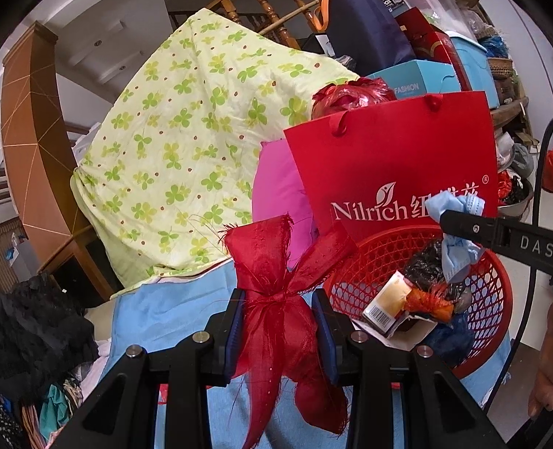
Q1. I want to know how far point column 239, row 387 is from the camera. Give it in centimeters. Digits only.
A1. 29.4

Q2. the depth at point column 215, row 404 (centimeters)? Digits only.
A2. 27.6

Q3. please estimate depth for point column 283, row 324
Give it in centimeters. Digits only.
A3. 9.3

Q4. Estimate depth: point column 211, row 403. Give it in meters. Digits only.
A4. 0.280

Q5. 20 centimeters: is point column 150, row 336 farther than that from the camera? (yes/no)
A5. yes

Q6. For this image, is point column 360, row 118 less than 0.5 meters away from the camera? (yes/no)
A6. yes

